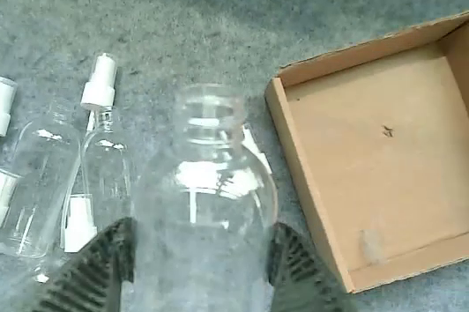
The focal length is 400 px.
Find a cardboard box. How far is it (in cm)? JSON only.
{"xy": [369, 115], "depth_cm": 30.5}
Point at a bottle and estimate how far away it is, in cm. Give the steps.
Position in the image: (213, 241)
Opposite edges: (137, 227), (269, 227)
Apparent span = 269 - 137 = 132 px
Actual span ~ 4.0 cm
Depth = focal length * actual span / apparent span = 400 * 4.0 / 132 = 12.1 cm
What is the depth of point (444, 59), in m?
0.308
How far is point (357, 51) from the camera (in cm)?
27.7
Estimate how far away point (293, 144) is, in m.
0.266
